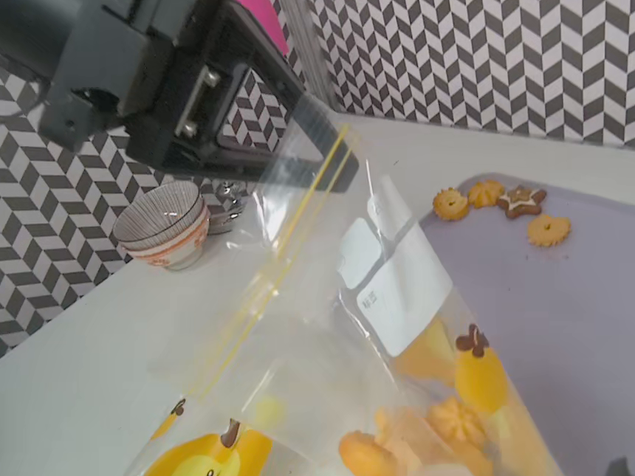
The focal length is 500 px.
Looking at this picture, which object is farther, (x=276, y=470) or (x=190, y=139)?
(x=276, y=470)

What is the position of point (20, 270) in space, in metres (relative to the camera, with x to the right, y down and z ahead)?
(-0.391, 0.039, 0.662)

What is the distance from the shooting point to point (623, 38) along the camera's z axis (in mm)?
505

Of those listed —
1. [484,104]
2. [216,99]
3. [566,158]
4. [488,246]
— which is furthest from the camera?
[484,104]

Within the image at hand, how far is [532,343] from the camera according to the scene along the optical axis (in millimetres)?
397

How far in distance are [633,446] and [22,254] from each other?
27.09 inches

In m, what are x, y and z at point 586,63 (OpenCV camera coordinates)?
(0.301, -0.182, 0.543)

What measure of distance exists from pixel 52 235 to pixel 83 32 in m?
0.588

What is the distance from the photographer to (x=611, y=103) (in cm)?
54.8

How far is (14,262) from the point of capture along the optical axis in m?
0.655

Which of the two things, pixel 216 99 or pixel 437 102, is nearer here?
pixel 216 99

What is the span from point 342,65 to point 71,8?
0.685 m

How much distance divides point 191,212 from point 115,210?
19.0cm

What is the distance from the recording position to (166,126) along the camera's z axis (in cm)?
19.4

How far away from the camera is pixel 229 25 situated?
7.45 inches

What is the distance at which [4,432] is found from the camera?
501 millimetres

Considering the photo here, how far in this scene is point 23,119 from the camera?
61.3 cm

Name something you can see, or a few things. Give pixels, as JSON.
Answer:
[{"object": "clear resealable bag", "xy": [332, 382]}]
